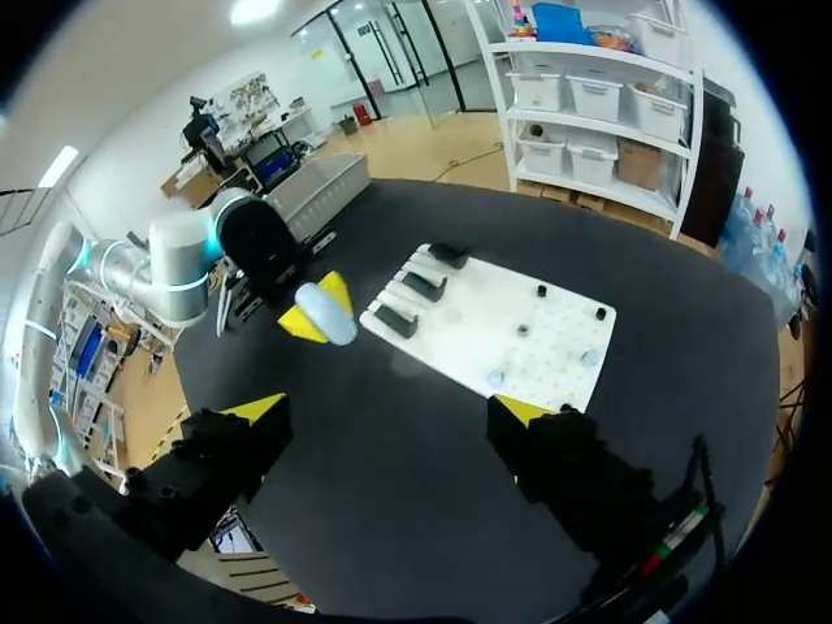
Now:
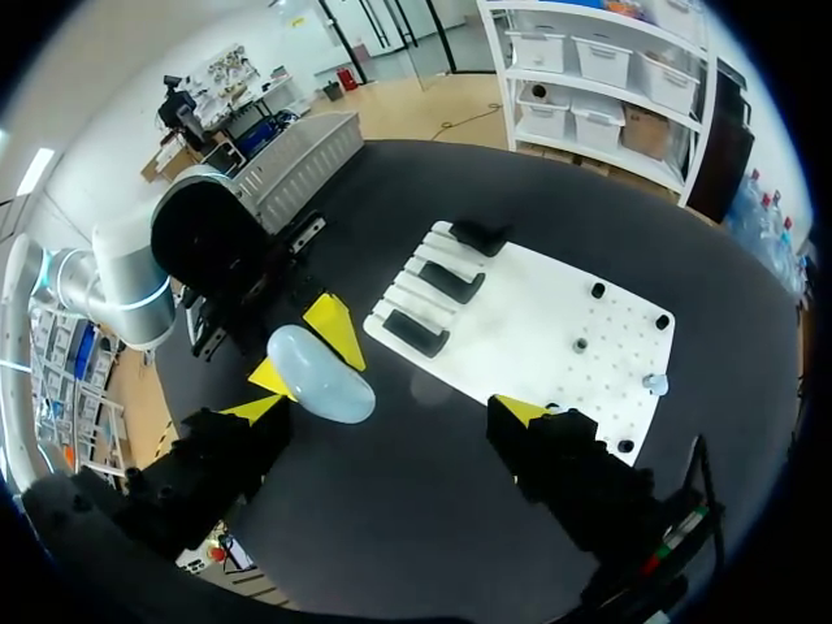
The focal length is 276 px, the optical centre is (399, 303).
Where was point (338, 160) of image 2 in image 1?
[349, 194]
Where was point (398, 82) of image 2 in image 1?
[410, 119]
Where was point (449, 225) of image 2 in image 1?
[428, 246]
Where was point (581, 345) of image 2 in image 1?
[523, 330]
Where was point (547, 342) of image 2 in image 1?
[497, 329]
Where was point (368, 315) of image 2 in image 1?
[364, 311]
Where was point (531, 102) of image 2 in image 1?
[530, 141]
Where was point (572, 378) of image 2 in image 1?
[516, 356]
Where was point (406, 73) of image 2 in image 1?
[418, 110]
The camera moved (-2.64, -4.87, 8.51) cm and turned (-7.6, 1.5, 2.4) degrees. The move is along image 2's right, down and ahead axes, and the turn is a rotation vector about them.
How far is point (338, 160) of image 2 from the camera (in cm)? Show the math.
Match in image 1: (349, 194)
Lens distortion: too large to triangulate
Depth ≈ 47.1 cm
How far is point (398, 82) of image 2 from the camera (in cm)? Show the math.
Match in image 1: (410, 119)
Lens distortion: too large to triangulate
Depth ≈ 277.8 cm
